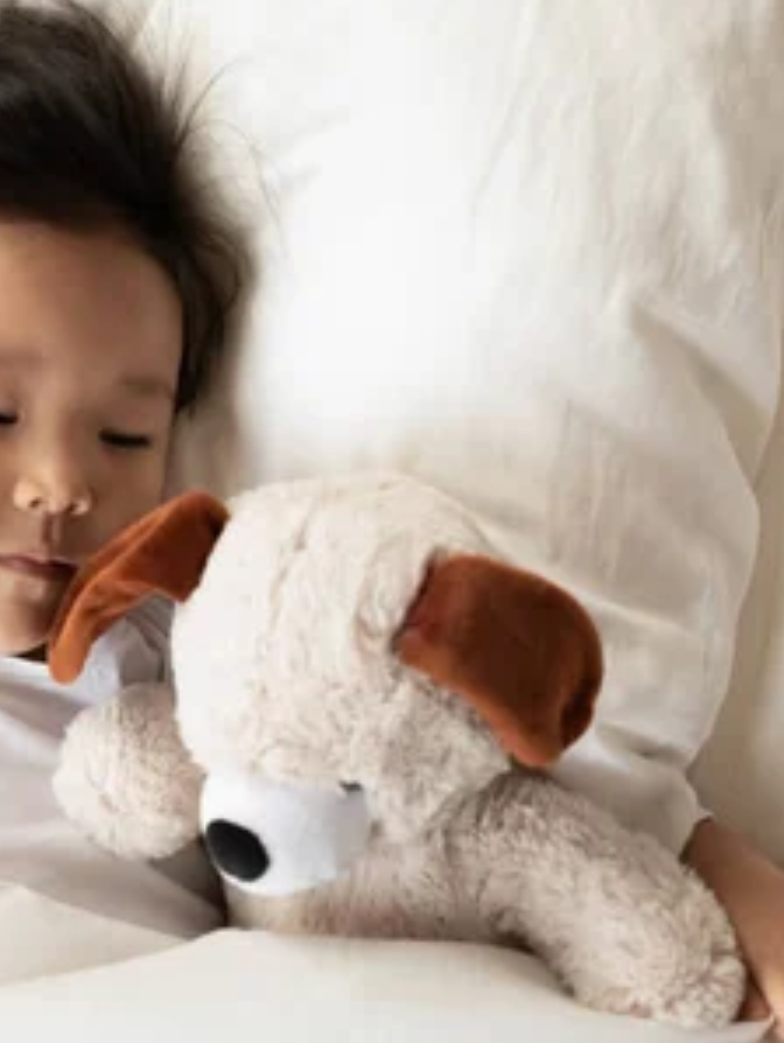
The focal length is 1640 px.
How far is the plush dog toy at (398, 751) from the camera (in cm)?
68.7
